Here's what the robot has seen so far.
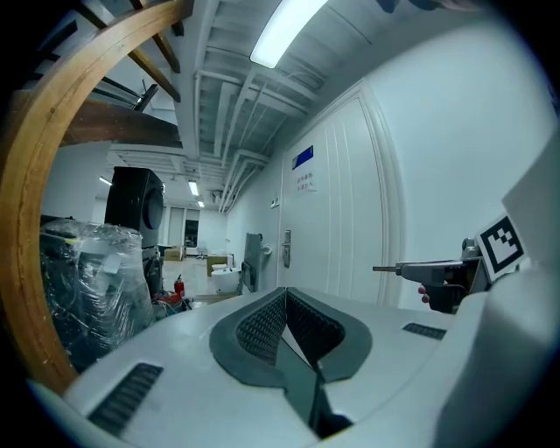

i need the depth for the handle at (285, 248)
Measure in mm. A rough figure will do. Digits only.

1180

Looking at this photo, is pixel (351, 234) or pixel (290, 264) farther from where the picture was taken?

pixel (290, 264)

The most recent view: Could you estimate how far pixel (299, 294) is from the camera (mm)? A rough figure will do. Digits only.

91

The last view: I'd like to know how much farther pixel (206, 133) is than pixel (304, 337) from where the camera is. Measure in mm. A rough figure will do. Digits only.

1544

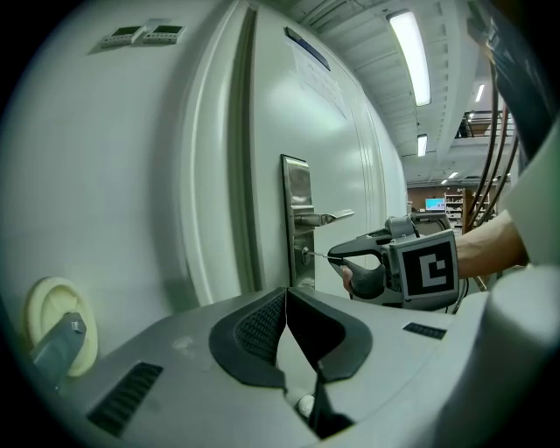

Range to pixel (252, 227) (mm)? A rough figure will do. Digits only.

207

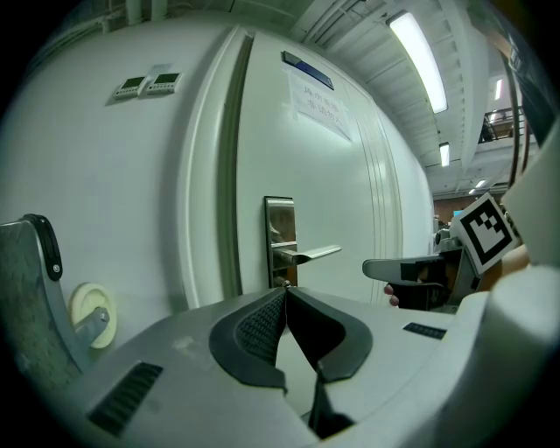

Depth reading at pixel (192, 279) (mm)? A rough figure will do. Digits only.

205

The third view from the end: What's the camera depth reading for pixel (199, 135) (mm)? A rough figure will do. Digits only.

1629

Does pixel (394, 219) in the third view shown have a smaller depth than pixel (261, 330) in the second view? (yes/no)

no

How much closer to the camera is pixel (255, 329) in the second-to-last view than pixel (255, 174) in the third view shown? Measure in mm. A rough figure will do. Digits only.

196

